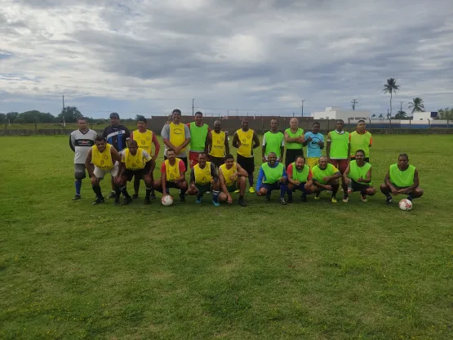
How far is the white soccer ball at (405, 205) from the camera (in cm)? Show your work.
Edge pixels: (398, 204), (412, 204)
True size ≈ 26.1 cm
Size in pixels = 412 - 398 = 14 px
Focal length ≈ 350 px
Distance = focal length * true size / size in pixels = 350 * 26.1 / 14 = 652.5 cm
